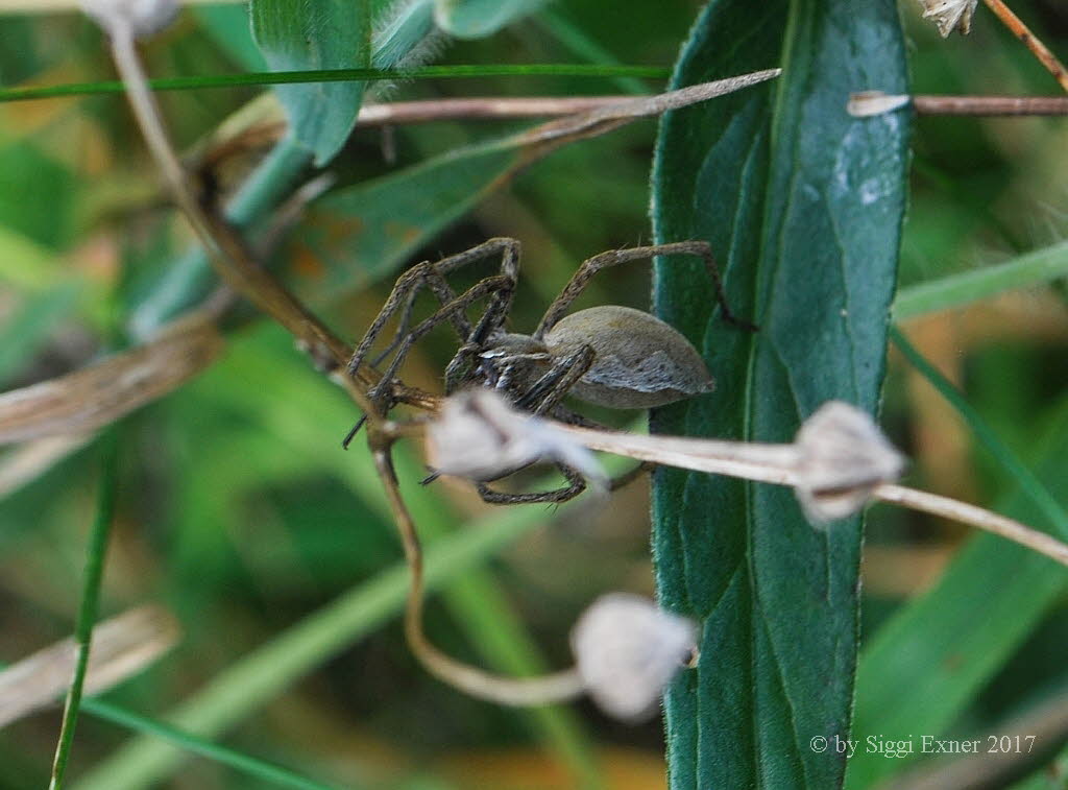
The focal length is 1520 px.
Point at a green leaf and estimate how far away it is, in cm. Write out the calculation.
Position in the image: (392, 217)
Edges: (292, 279), (516, 146)
Size in pixels = sqrt((516 - 292)**2 + (279 - 146)**2) = 261 px
Real size ~ 2.3 cm
Distance = focal length * real size / size in pixels = 1520 * 2.3 / 261 = 13.4 cm
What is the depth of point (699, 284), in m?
0.110
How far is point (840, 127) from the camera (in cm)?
10.9
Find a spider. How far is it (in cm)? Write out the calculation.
Position in the image: (551, 350)
Edges: (365, 337), (753, 327)
Size in pixels = sqrt((753 - 365)**2 + (337 - 327)**2) = 388 px
Real size ~ 2.9 cm
Distance = focal length * real size / size in pixels = 1520 * 2.9 / 388 = 11.4 cm
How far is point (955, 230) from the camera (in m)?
0.173
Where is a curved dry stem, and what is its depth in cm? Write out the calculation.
Position in the image: (413, 616)
Edges: (368, 430), (514, 703)
Size in pixels = sqrt((514 - 368)**2 + (703 - 430)**2) = 310 px
Real size ~ 2.4 cm
Distance = focal length * real size / size in pixels = 1520 * 2.4 / 310 = 11.8 cm
